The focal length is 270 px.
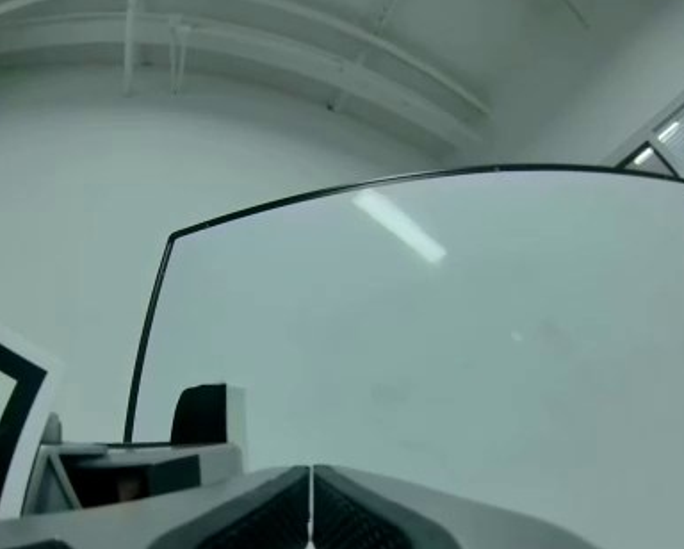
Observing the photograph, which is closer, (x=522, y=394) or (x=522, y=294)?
(x=522, y=394)

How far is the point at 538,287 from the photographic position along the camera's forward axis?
31.2cm

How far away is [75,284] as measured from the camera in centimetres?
58.3

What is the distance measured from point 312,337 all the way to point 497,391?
222mm

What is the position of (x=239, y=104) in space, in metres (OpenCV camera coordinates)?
(-0.580, -1.043, 1.465)

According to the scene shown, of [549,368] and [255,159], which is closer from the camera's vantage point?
[549,368]

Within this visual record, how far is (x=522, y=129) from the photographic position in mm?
1724

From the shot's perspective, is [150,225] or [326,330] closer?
[326,330]

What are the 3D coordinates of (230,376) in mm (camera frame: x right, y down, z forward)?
(-143, 129, 309)

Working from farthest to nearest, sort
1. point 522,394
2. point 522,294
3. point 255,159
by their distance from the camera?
point 255,159, point 522,294, point 522,394

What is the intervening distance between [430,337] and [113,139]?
143.3 cm

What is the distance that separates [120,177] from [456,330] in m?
1.215

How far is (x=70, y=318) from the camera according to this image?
53.0 cm

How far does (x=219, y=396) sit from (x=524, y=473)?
0.299m

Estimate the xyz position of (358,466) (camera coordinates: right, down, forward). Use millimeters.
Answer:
(21, 194, 231)

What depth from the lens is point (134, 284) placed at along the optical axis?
0.680m

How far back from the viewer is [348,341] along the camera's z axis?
313mm

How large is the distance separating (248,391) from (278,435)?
0.069 m

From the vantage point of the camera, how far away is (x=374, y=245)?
38.7 centimetres

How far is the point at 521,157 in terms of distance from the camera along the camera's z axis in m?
1.741

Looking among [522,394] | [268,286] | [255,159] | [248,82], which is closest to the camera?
[522,394]

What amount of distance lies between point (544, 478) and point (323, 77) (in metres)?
2.053

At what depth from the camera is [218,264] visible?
0.422 meters
